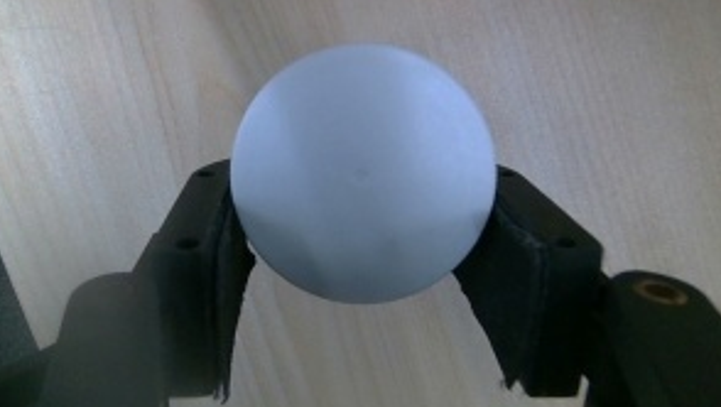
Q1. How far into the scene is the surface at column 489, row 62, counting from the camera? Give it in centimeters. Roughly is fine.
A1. 13 centimetres.

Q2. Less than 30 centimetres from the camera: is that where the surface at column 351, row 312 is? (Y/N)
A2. Y.

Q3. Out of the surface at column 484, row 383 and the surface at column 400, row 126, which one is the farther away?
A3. The surface at column 484, row 383.

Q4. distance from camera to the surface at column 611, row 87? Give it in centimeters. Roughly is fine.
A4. 13 centimetres.

